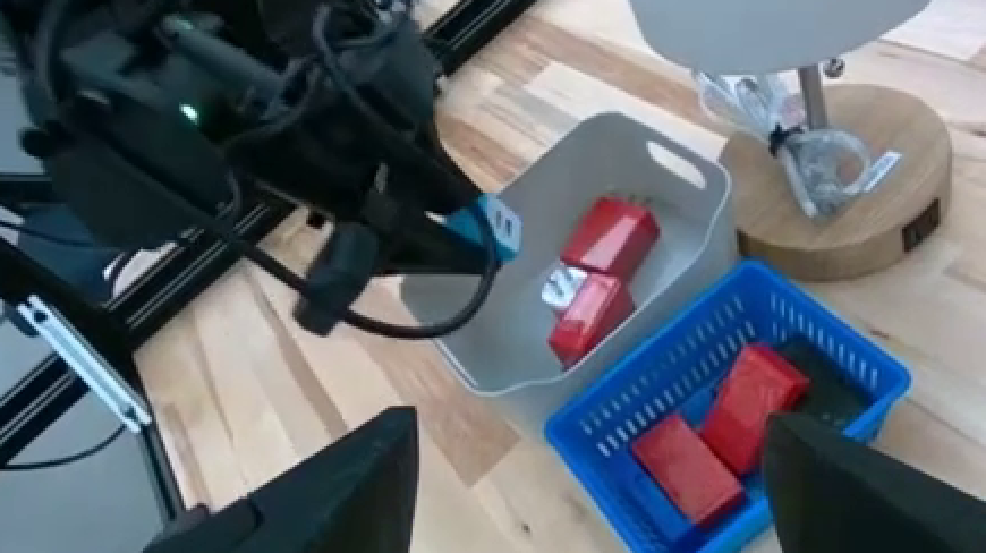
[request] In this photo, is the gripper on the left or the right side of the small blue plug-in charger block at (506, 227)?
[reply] right
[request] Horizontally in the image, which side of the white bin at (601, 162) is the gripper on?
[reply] left
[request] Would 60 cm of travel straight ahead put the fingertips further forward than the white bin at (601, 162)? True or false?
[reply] True
